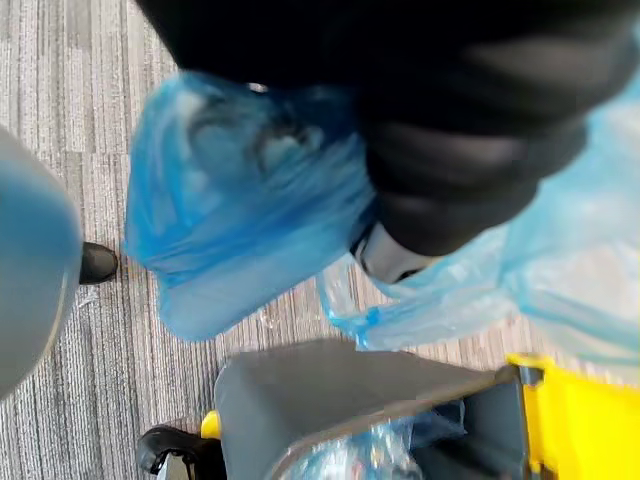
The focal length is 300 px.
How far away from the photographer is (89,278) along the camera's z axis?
492mm

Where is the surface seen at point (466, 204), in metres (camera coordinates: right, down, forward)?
(0.032, -0.010, 0.070)

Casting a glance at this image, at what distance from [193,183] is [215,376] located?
0.567 m

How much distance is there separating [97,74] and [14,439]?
60.7 cm

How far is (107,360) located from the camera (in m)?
0.502

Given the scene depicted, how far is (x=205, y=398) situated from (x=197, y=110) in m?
0.601

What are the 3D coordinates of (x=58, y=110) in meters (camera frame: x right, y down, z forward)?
(-0.458, -0.231, 0.505)

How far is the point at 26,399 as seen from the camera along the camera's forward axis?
0.453 meters

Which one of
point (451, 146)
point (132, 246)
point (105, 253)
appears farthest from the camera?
point (105, 253)

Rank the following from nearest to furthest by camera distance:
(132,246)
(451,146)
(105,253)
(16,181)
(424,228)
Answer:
(451,146) → (424,228) → (132,246) → (16,181) → (105,253)

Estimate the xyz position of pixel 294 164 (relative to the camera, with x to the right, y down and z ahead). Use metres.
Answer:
(-0.010, -0.023, 0.082)

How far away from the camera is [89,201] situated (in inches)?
20.16

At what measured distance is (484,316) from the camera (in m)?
0.181

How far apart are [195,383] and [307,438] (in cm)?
44.6

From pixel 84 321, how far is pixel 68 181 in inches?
9.20

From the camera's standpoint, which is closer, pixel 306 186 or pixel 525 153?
pixel 525 153

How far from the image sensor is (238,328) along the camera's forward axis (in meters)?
0.588

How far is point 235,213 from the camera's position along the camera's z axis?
0.300 ft

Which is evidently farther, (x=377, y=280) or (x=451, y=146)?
(x=377, y=280)

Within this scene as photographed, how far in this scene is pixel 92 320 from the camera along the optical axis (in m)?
0.499

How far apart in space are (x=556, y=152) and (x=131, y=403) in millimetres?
652

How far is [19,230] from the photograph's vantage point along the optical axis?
0.154m
